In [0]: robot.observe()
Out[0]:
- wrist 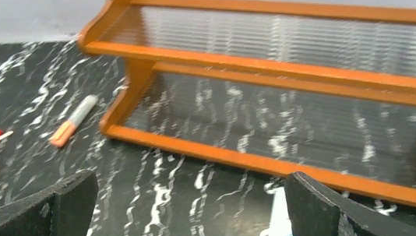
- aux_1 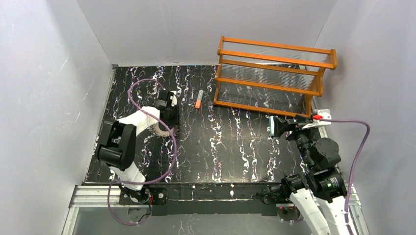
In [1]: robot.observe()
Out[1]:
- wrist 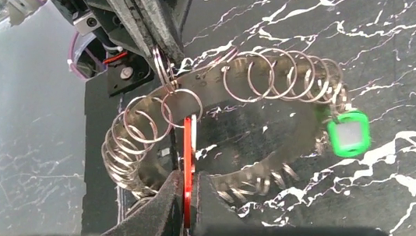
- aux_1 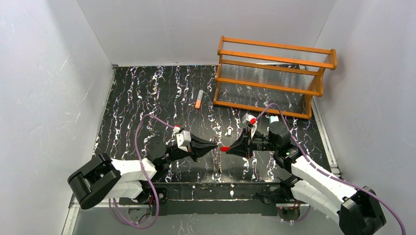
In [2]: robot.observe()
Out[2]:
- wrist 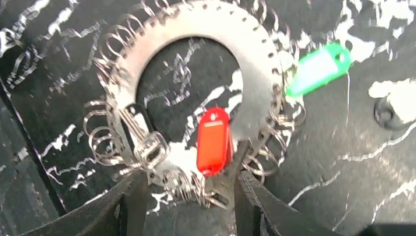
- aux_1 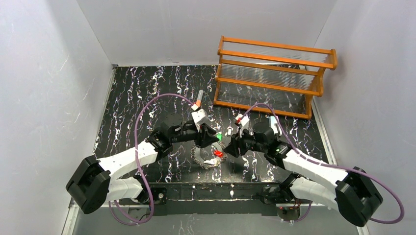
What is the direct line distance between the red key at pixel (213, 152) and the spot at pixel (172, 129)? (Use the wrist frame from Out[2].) That's roughly 0.045 metres.
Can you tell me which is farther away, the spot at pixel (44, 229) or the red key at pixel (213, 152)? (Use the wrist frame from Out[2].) Looks like the red key at pixel (213, 152).
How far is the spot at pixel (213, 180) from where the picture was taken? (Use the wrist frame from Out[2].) The camera is 0.231 metres from the spot at pixel (213, 180).
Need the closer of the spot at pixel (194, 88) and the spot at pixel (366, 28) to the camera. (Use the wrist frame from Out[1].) The spot at pixel (194, 88), by the look of it.
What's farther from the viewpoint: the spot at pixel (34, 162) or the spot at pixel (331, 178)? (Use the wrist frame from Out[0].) The spot at pixel (34, 162) is the farther one.
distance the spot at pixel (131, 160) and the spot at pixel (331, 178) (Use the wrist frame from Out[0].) Close to 0.293 metres.
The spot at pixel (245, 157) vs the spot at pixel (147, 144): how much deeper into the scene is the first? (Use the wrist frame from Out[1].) 0.155 metres farther.
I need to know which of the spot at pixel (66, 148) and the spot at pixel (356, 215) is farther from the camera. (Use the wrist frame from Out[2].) Looks like the spot at pixel (66, 148).
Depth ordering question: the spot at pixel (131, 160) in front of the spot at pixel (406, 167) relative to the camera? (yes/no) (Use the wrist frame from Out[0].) no
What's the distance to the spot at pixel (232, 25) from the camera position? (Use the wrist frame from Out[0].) Looks like 0.468 metres.
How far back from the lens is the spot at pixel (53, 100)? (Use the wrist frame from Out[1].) Close to 0.521 metres.
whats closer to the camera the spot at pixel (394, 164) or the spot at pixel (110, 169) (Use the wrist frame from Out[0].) It looks like the spot at pixel (394, 164) is nearer.
